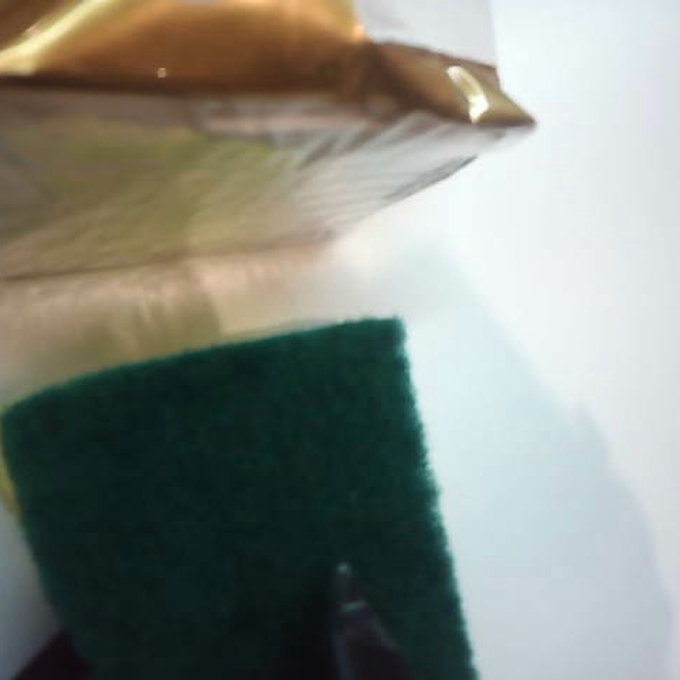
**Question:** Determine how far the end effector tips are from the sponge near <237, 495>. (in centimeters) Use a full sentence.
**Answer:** The gap between the jaw tips and the sponge near <237, 495> is about 1.8 cm.

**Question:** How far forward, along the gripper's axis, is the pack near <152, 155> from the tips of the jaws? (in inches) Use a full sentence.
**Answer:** Along the gripper's pointing direction, the pack near <152, 155> lies ahead of the fingertips by 0.5 in.

